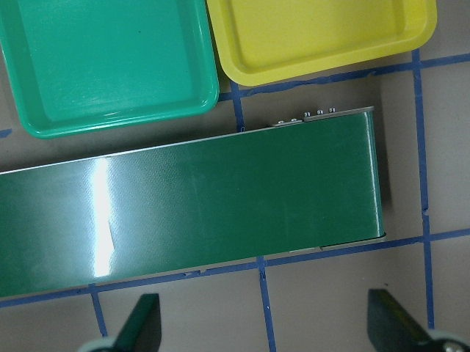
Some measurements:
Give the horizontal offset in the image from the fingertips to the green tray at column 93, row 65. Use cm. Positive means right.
-19.5
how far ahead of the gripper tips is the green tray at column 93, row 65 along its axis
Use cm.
29.4
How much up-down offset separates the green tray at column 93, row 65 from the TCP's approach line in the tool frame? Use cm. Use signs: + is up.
16.7
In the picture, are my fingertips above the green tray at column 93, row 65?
no
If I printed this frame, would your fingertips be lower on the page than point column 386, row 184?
yes
